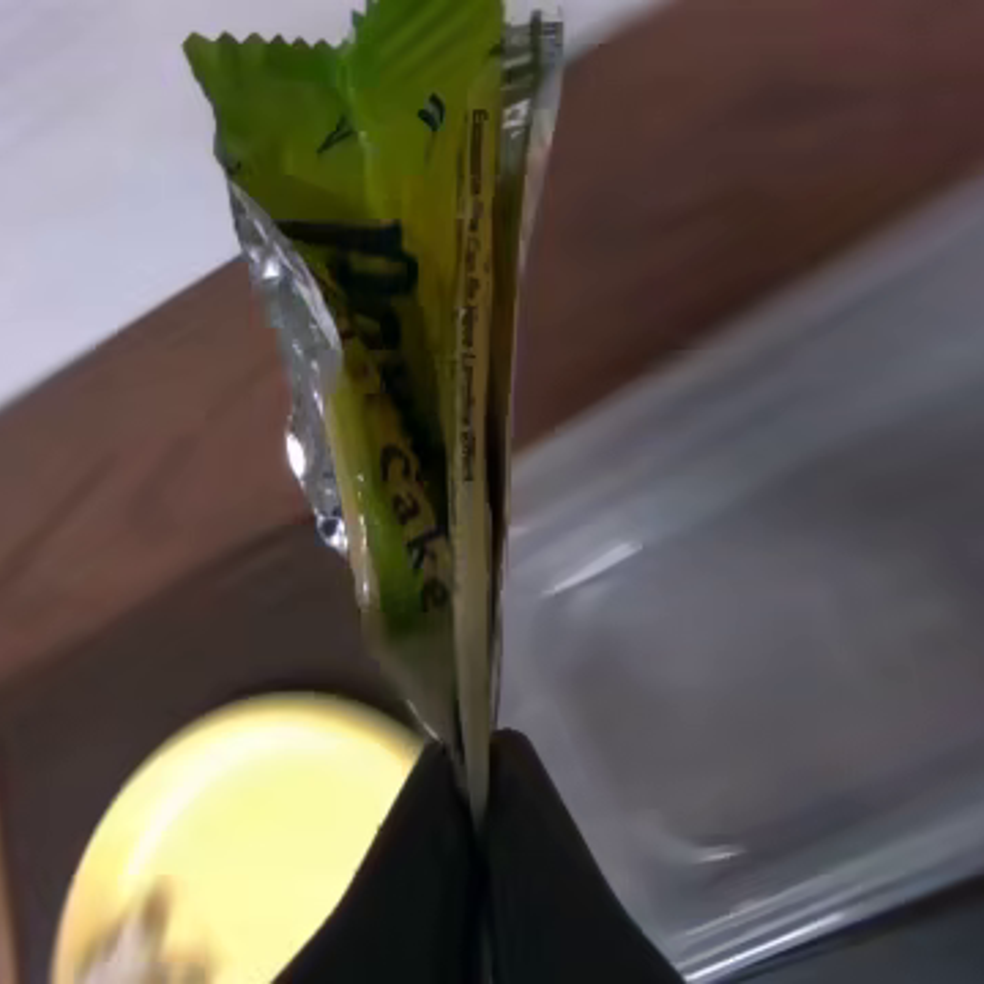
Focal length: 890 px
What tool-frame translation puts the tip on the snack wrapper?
The snack wrapper is 0.7 cm to the left, 6.7 cm up and 2.6 cm forward.
